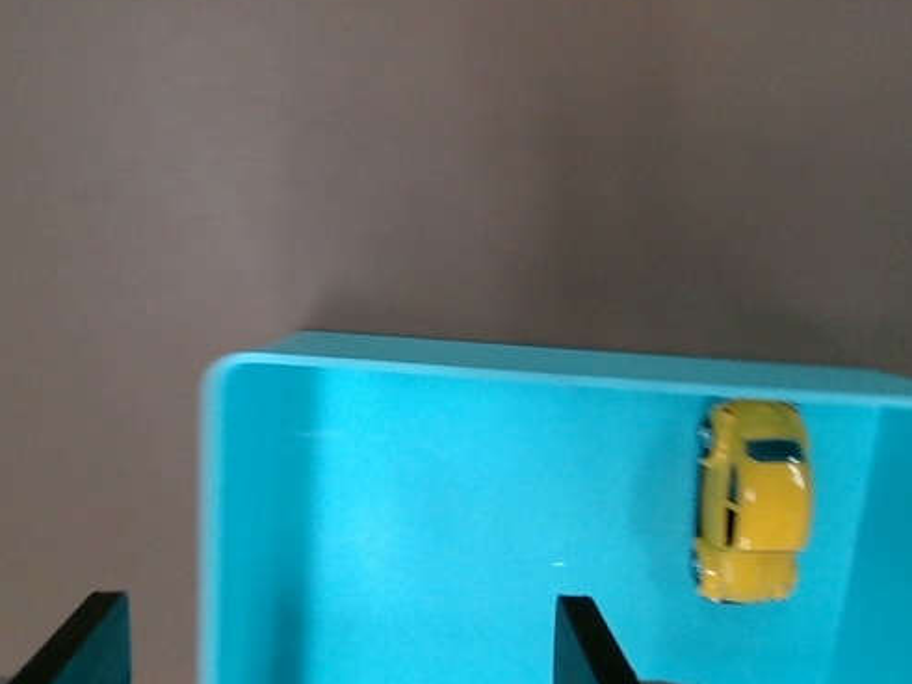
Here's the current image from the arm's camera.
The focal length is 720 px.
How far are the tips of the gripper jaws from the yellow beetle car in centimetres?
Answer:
about 22.3 centimeters
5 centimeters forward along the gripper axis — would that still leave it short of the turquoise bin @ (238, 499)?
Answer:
yes
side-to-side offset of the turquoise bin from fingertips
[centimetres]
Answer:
left 4.8 centimeters
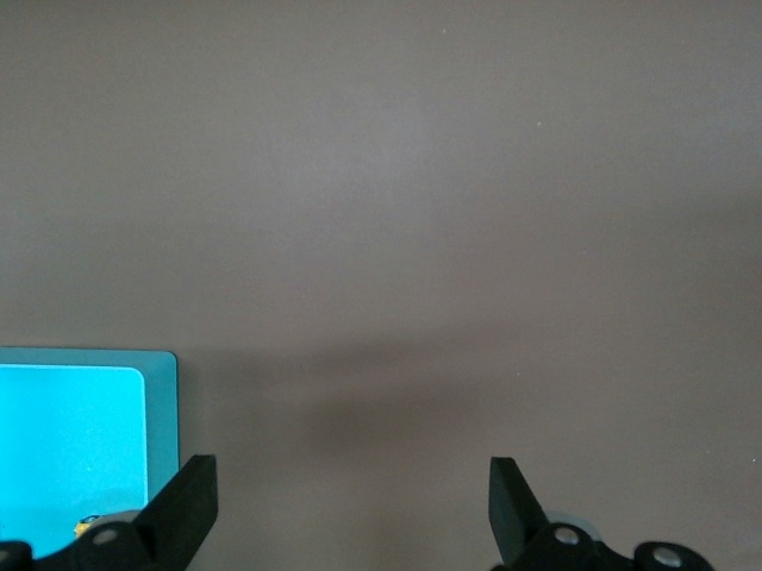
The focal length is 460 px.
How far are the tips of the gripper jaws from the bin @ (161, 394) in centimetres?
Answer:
about 39.7 centimeters
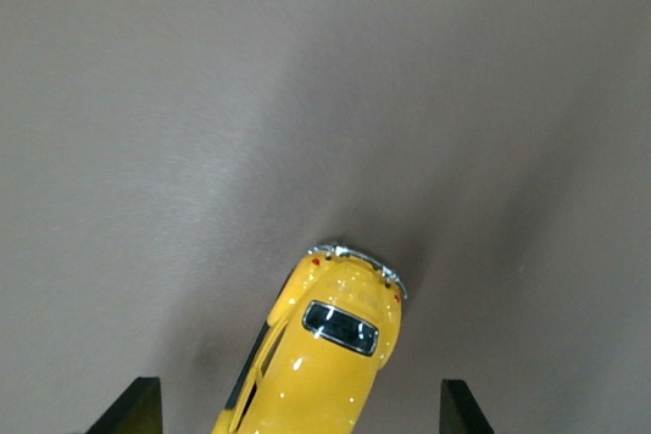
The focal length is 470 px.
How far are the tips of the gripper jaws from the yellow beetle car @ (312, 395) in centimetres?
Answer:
about 2.1 centimeters
